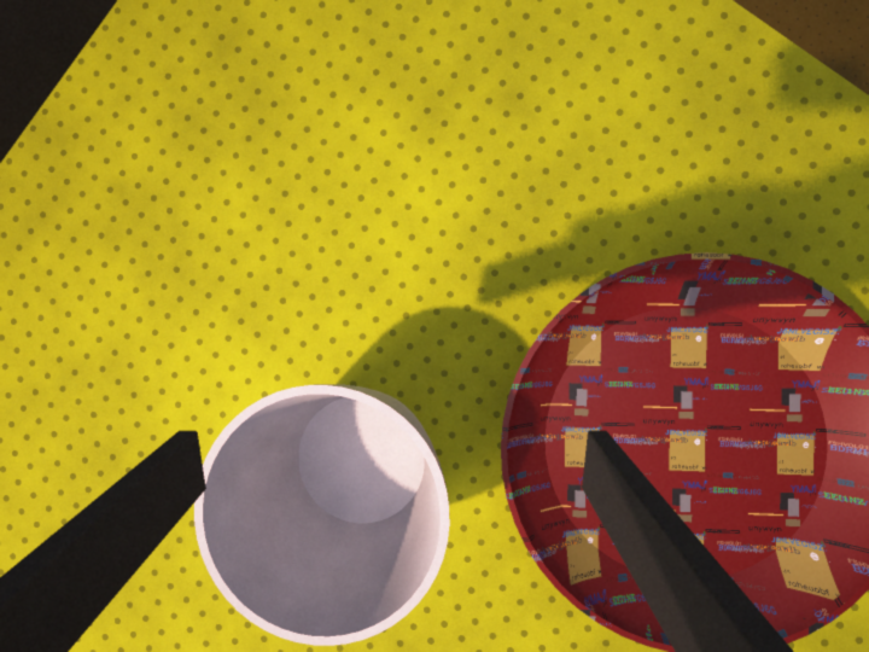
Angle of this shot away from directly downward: 3 degrees
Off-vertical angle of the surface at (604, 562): 59 degrees
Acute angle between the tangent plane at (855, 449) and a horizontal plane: 34 degrees
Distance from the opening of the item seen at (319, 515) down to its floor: 7 centimetres
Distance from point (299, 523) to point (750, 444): 24 centimetres
